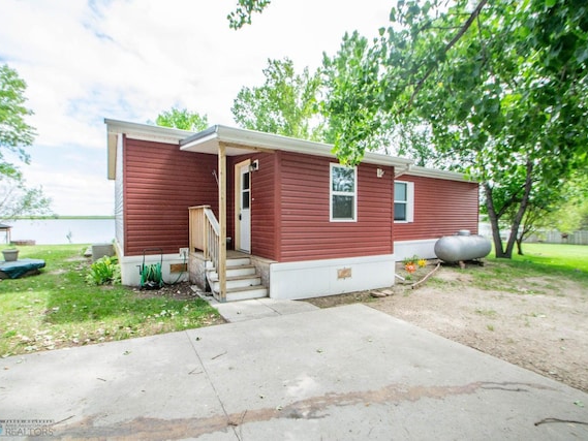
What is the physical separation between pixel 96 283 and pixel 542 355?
819 cm

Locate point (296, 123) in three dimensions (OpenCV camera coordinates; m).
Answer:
(0.17, -6.91, 21.16)

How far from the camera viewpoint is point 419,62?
11.4 feet

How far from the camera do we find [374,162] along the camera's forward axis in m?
6.96

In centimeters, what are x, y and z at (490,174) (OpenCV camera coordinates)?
(272, -65, 404)

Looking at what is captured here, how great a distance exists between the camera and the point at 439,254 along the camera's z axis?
10.1 meters

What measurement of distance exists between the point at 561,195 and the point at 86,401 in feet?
58.2

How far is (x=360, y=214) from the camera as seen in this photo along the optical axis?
6928 mm

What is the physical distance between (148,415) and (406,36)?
14.5 feet

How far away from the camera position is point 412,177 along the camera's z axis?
10.9 m

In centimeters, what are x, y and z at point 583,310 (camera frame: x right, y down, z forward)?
(544, 169, 543)

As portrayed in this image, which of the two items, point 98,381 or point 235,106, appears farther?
point 235,106

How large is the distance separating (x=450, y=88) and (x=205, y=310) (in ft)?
15.7

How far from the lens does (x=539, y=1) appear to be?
240 cm

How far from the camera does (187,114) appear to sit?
25.3 meters

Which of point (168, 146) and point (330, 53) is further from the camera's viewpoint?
point (168, 146)

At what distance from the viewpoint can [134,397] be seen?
2.57 meters

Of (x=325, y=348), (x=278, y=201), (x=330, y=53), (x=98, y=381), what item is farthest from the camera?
(x=278, y=201)

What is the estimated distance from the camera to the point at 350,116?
170 inches

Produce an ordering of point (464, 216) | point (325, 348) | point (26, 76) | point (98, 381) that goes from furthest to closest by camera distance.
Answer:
1. point (26, 76)
2. point (464, 216)
3. point (325, 348)
4. point (98, 381)

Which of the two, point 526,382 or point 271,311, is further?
point 271,311

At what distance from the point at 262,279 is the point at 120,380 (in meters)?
3.36

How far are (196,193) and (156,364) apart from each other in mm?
4875
